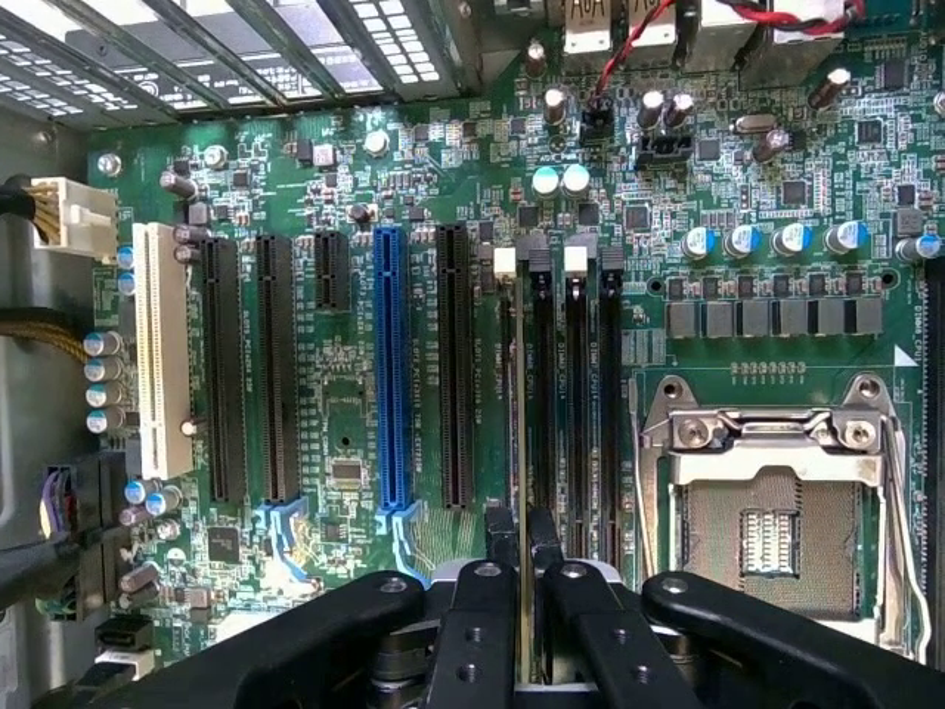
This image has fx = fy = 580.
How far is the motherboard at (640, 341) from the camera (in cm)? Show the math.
Physical size ≈ 26.0 cm
Opposite edges: (125, 348), (927, 338)
Size in pixels = √((927 − 125)² + (348 − 338)²) = 802 px
Distance from the camera = focal length × physical size / size in pixels = 580 × 26.0 / 802 = 18.8 cm
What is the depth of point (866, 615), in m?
0.171
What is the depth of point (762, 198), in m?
0.174
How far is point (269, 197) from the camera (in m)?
0.199
